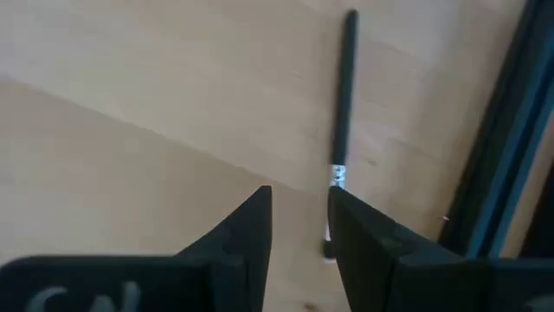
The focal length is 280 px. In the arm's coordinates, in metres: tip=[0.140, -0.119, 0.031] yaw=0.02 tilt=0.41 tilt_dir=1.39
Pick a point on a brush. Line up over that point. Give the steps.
Brush: at (343, 113)
Spot straight below the gripper: (287, 193)
Error right in the image: about 0.030 m
Error up in the image: about 0.044 m
Image right, in the arm's axes = (cos(yaw), sin(yaw)) = (cos(0.02), sin(0.02)) = (1.000, 0.020)
Image up, in the arm's axes = (-sin(yaw), cos(yaw)) = (-0.020, 1.000)
Move = error right * image right + error up * image up = 0.030 * (1.000, 0.020) + 0.044 * (-0.020, 1.000) = (0.029, 0.045) m
New position = tip + move = (0.140, -0.119) + (0.029, 0.045) = (0.169, -0.074) m
Length of the move = sqrt(0.029^2 + 0.045^2) = 0.054 m
Lined up before the move (within 0.02 m)? 0.054 >= 0.02, so no
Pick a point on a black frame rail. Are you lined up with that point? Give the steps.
Black frame rail: at (507, 130)
Spot straight below the gripper: (287, 193)
Error right in the image: about 0.121 m
Error up in the image: about 0.035 m
Image right, in the arm's axes = (cos(yaw), sin(yaw)) = (cos(0.02), sin(0.02)) = (1.000, 0.020)
Image up, in the arm's axes = (-sin(yaw), cos(yaw)) = (-0.020, 1.000)
Move = error right * image right + error up * image up = 0.121 * (1.000, 0.020) + 0.035 * (-0.020, 1.000) = (0.120, 0.037) m
New position = tip + move = (0.140, -0.119) + (0.120, 0.037) = (0.260, -0.082) m
Length of the move = sqrt(0.120^2 + 0.037^2) = 0.126 m
Lined up (within 0.02 m)? 0.126 >= 0.02, so no
